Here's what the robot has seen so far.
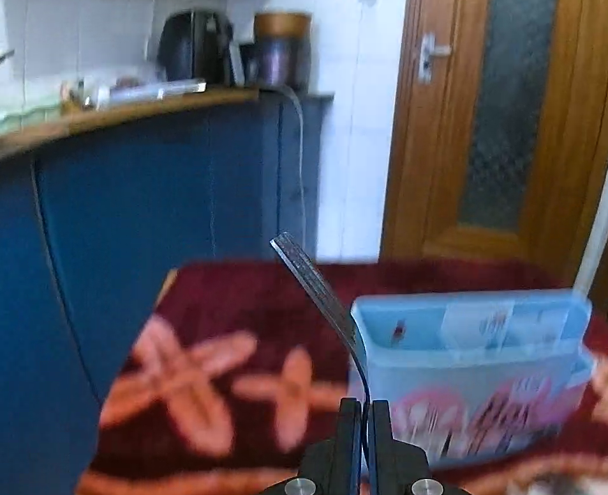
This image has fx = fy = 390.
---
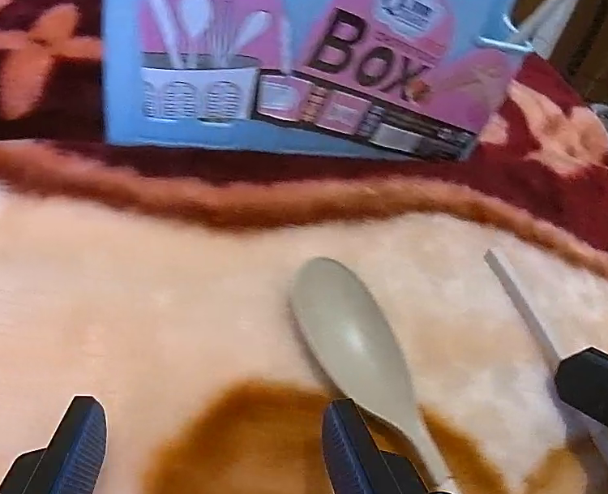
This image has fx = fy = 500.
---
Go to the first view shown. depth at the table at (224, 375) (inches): 13.0
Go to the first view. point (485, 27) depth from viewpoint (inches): 44.9
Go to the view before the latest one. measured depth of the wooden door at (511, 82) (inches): 47.2
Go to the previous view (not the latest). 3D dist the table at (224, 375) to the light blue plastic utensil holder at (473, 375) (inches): 8.4
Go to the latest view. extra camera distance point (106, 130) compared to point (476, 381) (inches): 1.4
